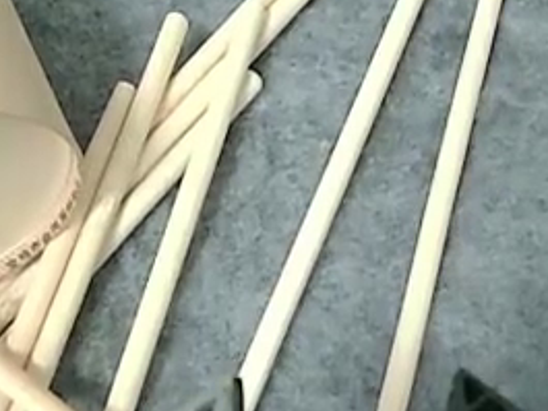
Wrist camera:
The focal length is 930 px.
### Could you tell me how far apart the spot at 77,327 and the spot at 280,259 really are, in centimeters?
About 4.5 cm.

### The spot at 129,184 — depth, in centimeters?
About 20.5 cm.

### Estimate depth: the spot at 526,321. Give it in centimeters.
About 18.3 cm.

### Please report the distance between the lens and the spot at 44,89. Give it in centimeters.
About 18.3 cm.

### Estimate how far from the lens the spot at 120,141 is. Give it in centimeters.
About 20.8 cm.

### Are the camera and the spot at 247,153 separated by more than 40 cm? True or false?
False.

